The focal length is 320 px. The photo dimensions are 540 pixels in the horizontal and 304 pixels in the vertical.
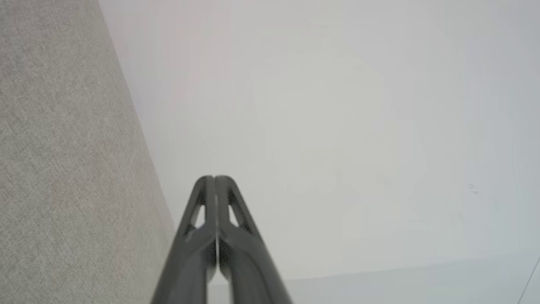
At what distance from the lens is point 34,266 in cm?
16.8

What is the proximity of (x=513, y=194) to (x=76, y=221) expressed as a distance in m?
0.767

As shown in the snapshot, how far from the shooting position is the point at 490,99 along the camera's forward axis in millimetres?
589

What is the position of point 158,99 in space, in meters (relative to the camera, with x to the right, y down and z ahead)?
(-0.213, -0.102, 0.592)

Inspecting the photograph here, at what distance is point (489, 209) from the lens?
0.698m

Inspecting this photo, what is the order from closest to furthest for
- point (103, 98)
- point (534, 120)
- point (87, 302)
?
point (87, 302), point (103, 98), point (534, 120)

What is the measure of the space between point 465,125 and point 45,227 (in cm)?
65.8

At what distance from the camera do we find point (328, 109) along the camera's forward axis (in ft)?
1.989

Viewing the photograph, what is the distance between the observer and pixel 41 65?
203 mm

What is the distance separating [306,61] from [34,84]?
0.451 metres

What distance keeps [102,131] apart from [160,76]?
12.63 inches

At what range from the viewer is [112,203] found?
27.3 centimetres

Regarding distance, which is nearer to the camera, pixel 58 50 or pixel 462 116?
pixel 58 50

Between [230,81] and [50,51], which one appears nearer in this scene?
[50,51]

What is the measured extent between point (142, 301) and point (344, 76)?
47.2 cm

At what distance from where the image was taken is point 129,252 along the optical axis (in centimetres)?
29.0

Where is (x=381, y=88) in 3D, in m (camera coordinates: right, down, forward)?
(0.191, -0.111, 0.590)

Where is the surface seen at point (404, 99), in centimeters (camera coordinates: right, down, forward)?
(23.2, -9.2, 59.9)

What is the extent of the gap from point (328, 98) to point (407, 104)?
137 mm

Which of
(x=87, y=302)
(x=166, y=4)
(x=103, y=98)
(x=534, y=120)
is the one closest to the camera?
(x=87, y=302)

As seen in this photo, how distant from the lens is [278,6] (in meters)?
0.527

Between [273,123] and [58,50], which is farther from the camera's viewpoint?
[273,123]

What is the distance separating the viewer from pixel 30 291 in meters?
0.162
